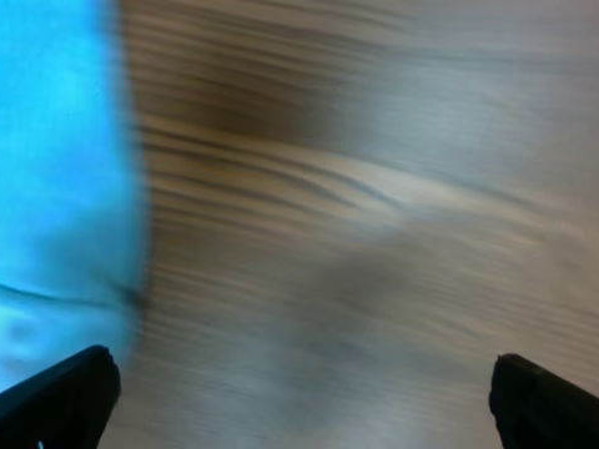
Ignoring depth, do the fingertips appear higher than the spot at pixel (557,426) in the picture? yes
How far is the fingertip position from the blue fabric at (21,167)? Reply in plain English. roughly 13 cm
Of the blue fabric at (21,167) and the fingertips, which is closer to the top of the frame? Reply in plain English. The blue fabric at (21,167) is nearer the top of the frame than the fingertips.
